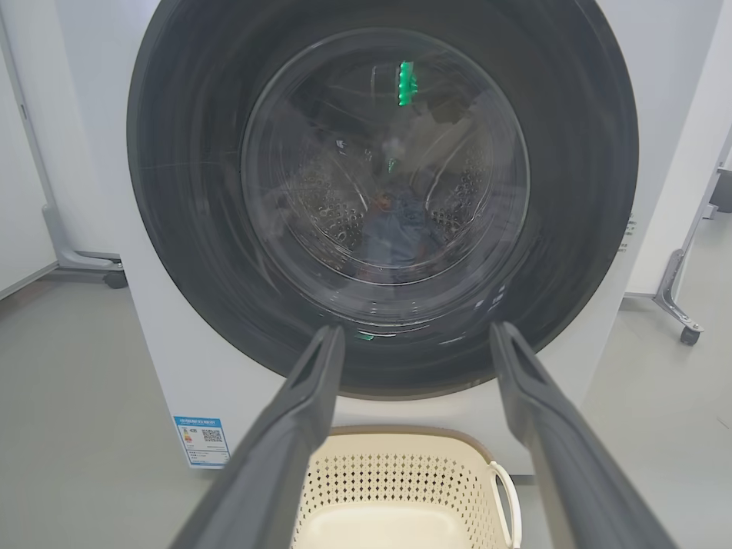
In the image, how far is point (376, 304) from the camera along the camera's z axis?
0.427 meters

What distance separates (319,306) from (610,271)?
315 millimetres

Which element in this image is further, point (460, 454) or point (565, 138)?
point (460, 454)

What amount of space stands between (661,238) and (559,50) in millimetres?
910

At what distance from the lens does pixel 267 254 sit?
41.3 cm

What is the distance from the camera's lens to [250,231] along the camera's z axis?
40.0 cm

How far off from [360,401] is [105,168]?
0.362 metres

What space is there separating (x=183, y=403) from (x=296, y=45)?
0.440m

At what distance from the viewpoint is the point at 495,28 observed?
303mm

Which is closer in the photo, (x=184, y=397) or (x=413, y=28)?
(x=413, y=28)

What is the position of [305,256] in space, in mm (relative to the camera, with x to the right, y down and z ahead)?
(-66, -19, 431)

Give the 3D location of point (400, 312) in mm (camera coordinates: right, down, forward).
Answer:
(39, 43, 421)

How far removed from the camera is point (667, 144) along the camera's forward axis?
30.6 cm

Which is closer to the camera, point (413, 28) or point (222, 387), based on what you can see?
point (413, 28)

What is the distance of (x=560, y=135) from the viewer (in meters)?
0.322

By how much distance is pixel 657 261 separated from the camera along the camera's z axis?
3.136 feet

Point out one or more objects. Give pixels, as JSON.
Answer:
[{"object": "clothes", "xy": [397, 230]}]

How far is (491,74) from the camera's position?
32.8 centimetres
